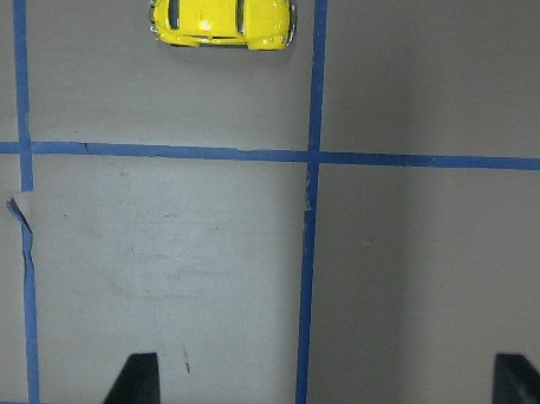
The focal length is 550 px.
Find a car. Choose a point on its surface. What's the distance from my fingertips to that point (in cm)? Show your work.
Where the fingertips would meet: pixel (322, 367), depth ~ 16.0 cm
Car: pixel (190, 15), depth ~ 41.4 cm
Ahead = object depth - fingertip depth = 41.4 - 16.0 = 25.4 cm
Right of the fingertips ~ -8.0 cm
Down from the fingertips ~ -17.5 cm
Total distance = sqrt(ahead**2 + right**2 + down**2) = sqrt(25.4**2 + (-8.0)**2 + (-17.5)**2) = 31.9 cm
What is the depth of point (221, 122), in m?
0.459
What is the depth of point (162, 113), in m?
0.457
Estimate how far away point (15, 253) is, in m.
0.475
